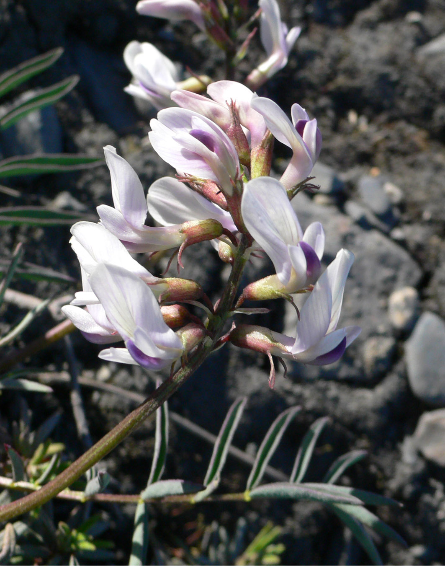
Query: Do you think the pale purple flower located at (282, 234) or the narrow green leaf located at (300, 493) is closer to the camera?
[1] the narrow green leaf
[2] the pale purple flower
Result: [2]
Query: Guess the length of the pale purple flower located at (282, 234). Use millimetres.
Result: 18 mm
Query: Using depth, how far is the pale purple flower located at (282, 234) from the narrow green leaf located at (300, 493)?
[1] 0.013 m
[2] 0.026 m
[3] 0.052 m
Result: [3]
